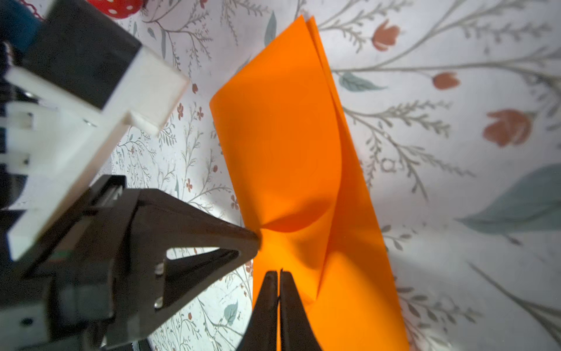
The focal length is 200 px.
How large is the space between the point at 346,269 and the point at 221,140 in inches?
5.12

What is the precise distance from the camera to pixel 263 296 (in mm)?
75

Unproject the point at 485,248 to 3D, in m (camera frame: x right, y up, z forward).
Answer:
(0.075, -0.026, 0.071)

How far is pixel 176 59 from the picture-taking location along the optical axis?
22.3cm

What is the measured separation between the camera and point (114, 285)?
74mm

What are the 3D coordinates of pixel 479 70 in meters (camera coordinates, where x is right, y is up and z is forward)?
(0.071, 0.033, 0.069)

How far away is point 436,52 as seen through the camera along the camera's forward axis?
0.076 m

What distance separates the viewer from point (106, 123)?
78 mm

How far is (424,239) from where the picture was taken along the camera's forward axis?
8.2cm

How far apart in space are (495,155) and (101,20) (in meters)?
0.146

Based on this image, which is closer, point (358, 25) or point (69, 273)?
point (69, 273)

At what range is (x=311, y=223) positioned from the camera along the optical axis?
0.115 m

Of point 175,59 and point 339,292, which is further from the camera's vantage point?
point 175,59

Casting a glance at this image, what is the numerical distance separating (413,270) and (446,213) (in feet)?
0.090

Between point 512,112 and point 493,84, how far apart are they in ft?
0.034

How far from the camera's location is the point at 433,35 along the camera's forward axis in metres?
0.076

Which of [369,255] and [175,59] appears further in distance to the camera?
[175,59]

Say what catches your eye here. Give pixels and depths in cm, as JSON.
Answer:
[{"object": "curled flap starts", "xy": [279, 202], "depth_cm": 13.2}]
